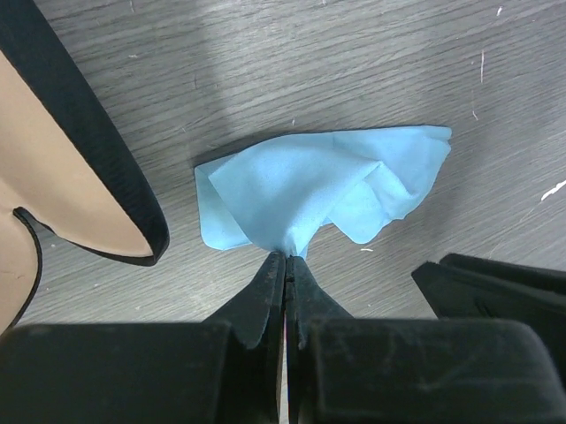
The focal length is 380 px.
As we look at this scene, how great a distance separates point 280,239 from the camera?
142 mm

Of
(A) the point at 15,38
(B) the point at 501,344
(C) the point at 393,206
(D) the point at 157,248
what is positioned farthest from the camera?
(C) the point at 393,206

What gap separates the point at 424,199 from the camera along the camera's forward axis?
22.4cm

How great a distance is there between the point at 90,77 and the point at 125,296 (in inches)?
3.75

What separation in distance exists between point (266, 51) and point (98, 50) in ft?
0.188

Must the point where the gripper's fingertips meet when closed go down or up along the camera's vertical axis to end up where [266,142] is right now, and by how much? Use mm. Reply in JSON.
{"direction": "up", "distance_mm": 48}

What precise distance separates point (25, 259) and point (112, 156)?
0.224 feet

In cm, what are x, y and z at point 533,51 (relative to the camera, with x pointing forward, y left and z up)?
(20.0, -13.4, 8.6)

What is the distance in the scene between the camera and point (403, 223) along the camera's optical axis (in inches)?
8.95

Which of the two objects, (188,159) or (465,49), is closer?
(188,159)

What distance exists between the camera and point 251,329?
76 mm

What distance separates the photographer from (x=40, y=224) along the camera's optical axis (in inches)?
5.54

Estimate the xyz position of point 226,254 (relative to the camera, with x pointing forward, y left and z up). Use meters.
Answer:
(0.184, 0.027, -0.021)

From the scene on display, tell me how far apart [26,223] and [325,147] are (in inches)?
4.62

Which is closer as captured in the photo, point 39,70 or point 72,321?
point 39,70

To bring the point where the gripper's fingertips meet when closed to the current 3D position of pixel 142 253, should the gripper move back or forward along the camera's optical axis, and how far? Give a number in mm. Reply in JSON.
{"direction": "back", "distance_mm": 32}

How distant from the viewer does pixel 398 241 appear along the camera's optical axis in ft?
0.770

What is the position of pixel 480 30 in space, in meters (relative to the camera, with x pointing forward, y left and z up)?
(0.178, -0.094, 0.086)

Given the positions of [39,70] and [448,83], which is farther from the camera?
[448,83]

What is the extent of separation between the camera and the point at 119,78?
12.8 cm

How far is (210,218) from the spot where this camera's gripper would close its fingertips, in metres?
0.040

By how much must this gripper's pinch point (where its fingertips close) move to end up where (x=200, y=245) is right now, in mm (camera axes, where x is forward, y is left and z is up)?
(26, 38, 4)

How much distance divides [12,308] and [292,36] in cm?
13.4

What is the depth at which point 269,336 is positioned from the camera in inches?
2.82

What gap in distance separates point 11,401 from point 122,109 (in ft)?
0.392

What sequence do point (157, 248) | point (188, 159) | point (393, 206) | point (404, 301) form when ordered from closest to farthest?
point (157, 248) < point (188, 159) < point (393, 206) < point (404, 301)

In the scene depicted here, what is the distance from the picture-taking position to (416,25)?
16.3cm
